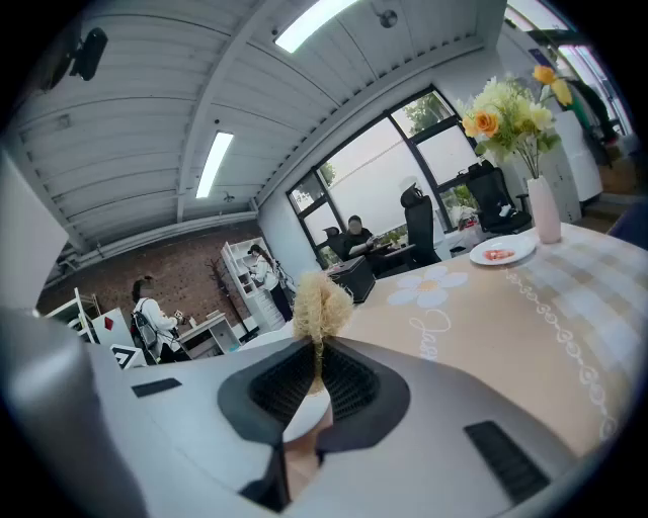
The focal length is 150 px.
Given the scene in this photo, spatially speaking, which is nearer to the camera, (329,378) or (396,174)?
(329,378)

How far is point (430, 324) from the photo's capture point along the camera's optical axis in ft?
0.62

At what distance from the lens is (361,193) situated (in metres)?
2.49

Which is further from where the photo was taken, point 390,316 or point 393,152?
point 393,152

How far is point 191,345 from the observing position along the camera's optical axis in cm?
195.6

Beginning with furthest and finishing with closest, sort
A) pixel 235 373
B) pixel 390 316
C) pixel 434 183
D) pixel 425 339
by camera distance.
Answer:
pixel 434 183
pixel 390 316
pixel 425 339
pixel 235 373

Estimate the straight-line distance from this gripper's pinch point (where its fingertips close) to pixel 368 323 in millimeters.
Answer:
209

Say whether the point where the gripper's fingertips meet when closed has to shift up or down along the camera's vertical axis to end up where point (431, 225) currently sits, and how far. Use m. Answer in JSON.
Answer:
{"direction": "up", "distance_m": 0.334}

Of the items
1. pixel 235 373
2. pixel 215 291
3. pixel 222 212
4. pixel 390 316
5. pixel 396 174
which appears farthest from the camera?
pixel 222 212

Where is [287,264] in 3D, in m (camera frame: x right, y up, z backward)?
(-0.818, -0.077, -3.778)

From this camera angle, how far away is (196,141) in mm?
1318

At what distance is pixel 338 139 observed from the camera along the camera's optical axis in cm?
226.2

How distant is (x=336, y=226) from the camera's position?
3010 millimetres

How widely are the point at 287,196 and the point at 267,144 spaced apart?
132.2cm

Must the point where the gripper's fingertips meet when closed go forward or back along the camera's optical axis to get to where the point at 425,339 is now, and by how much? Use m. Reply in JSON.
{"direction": "forward", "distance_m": 0.062}

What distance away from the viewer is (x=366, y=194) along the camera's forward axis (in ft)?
8.04

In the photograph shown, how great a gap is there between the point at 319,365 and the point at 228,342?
309.7cm

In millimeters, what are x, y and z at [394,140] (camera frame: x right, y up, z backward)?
(1153, 1881, -1865)

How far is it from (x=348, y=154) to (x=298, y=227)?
179.1 centimetres

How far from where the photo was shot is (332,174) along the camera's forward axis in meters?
2.68

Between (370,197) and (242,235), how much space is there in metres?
2.95

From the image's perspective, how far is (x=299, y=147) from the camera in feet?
8.02

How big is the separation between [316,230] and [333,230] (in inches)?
45.63

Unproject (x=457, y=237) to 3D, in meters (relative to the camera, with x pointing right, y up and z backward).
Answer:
(1.818, 0.322, -1.617)

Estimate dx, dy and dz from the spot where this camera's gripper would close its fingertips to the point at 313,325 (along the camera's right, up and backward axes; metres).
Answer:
(0.003, 0.010, 0.007)

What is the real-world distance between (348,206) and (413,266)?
2022 mm
